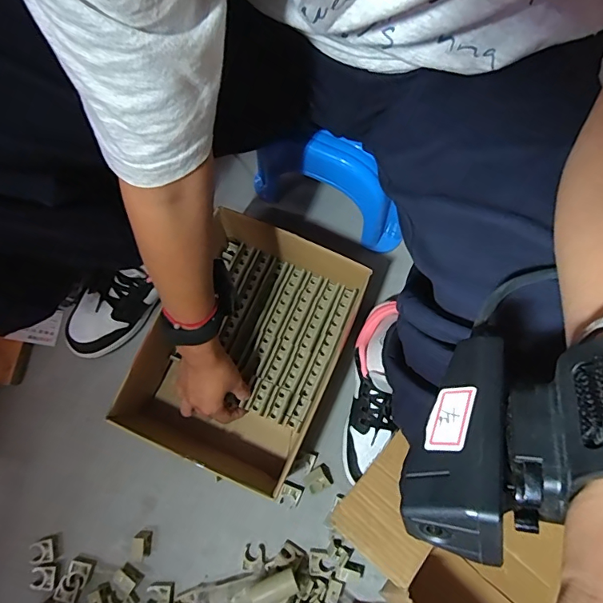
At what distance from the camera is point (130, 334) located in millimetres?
648

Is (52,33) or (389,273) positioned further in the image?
(389,273)

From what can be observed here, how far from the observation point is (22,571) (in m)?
0.585

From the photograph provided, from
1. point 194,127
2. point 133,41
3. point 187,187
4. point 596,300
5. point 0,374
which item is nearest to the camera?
point 596,300

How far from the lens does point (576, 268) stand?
0.167 metres

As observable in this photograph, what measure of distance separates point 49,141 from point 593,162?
343 millimetres

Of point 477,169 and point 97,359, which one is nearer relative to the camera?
point 477,169

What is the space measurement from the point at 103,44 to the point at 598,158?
221 mm

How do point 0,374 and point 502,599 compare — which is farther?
point 0,374

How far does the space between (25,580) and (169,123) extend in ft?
2.083

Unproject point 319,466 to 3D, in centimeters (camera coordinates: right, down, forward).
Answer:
(2.5, 22.7, 61.6)

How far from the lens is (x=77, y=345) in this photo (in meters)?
0.620

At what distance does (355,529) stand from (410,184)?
0.349 m

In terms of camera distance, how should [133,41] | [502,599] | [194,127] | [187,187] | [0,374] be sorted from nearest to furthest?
[133,41] → [194,127] → [187,187] → [502,599] → [0,374]

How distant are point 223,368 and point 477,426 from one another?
41.1 centimetres

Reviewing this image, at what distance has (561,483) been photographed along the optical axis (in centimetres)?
12.1

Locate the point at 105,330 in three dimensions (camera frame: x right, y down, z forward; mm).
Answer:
(-267, 40, 612)

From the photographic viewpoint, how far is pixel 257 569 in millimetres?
578

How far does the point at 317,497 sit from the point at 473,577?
20.9cm

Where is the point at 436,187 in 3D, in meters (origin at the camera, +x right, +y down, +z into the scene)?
(0.094, -0.080, 0.314)

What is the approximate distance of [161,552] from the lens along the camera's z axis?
0.598 meters

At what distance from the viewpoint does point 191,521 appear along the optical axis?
60.6 centimetres

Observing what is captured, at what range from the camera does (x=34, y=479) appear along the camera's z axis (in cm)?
61.0
